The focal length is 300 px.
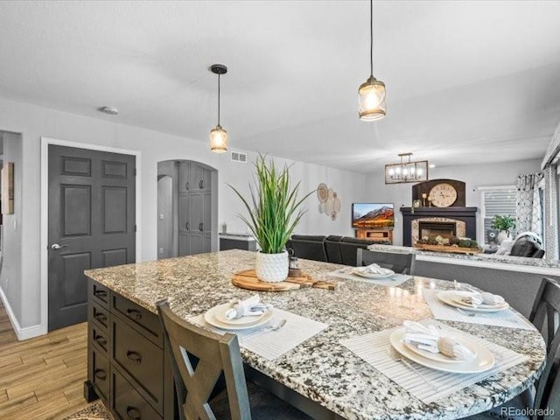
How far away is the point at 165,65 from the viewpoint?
7.51 ft

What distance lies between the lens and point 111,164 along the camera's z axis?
3.70m

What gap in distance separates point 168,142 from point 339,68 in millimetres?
2904

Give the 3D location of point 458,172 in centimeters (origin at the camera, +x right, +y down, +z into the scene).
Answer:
(471, -98, 784)

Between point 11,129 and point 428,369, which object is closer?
point 428,369

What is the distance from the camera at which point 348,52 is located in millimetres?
2107

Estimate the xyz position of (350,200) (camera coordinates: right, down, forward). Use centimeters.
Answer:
(210, -27, 883)

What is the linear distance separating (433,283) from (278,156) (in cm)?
499

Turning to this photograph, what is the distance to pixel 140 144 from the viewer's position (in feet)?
13.2

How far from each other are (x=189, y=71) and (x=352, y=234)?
7302 millimetres

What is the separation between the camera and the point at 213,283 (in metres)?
1.69

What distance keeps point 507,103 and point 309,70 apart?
2.32m

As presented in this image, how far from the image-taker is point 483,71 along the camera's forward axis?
236 centimetres

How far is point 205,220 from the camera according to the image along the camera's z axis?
213 inches

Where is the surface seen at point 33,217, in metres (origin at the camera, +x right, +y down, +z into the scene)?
(-2.62, 0.08, 3.15)

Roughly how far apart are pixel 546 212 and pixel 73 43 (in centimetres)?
692

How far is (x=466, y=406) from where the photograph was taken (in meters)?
0.66

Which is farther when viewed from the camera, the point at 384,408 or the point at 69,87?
the point at 69,87

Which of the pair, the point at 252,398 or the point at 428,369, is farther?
the point at 252,398

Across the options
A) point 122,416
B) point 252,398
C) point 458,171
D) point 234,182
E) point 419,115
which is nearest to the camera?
point 252,398

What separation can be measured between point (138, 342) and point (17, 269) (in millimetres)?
2897

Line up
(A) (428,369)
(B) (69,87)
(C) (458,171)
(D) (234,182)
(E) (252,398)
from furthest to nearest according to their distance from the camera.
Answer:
1. (C) (458,171)
2. (D) (234,182)
3. (B) (69,87)
4. (E) (252,398)
5. (A) (428,369)

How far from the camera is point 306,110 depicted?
3375 mm
